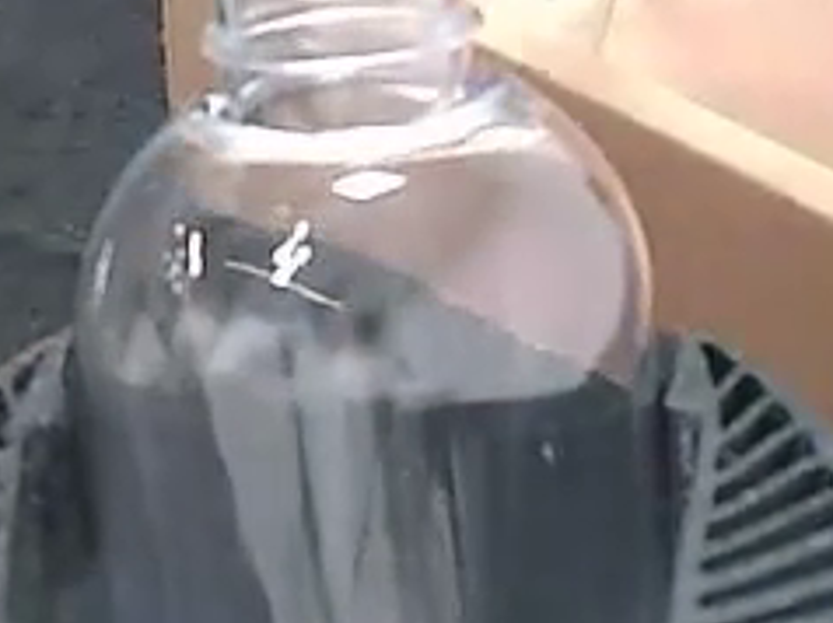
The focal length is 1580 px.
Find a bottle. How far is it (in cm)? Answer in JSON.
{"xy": [365, 407], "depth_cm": 10.4}
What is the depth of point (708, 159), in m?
0.20
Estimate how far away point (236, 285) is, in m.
0.10
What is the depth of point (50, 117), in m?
0.26
